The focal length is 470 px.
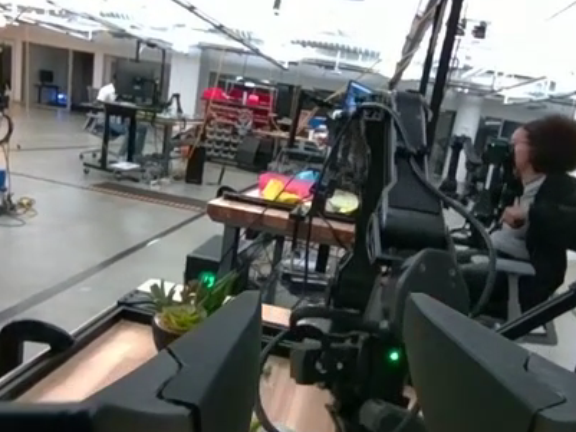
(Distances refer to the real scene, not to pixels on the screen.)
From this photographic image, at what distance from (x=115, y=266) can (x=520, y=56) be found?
4.286 metres

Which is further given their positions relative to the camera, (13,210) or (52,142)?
(52,142)

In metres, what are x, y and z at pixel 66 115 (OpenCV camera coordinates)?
(-2.852, -1.292, 6.103)

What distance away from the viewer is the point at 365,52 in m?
5.030

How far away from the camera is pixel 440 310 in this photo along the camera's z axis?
9.3cm

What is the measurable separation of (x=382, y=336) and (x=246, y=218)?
142.0 centimetres

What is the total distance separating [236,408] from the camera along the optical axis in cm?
7.7

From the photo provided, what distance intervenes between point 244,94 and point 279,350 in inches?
191.73

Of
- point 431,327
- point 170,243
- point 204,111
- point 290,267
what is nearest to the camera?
point 431,327

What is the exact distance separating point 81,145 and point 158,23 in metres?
1.850

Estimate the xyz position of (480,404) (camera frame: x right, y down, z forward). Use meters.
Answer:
(0.029, 0.029, 0.069)

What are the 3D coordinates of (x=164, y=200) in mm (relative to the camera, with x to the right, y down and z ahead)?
(-1351, -168, 5151)

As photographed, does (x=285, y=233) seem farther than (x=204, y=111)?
No

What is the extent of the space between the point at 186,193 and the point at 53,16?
2498mm

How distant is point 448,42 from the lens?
1.612 metres

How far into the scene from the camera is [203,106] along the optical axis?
5.499 meters

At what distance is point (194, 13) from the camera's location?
16.919ft

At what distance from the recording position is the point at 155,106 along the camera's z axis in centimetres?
533.2

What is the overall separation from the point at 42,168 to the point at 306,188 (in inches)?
171.18

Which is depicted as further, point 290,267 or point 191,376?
point 290,267

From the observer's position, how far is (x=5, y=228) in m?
3.655

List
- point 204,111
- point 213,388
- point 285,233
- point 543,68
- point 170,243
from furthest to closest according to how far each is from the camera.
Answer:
1. point 204,111
2. point 543,68
3. point 170,243
4. point 285,233
5. point 213,388

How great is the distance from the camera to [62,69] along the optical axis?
18.334 ft
